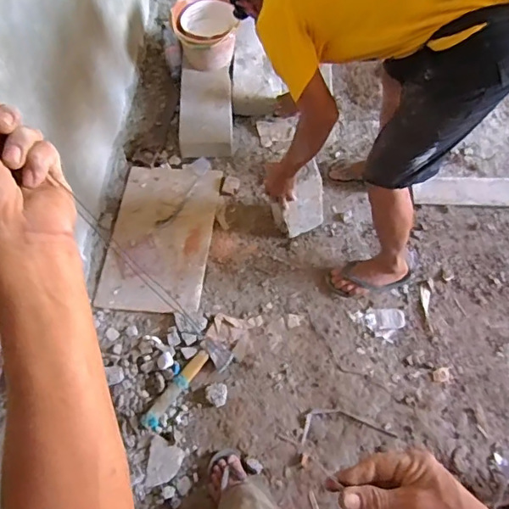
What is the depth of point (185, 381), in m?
1.502
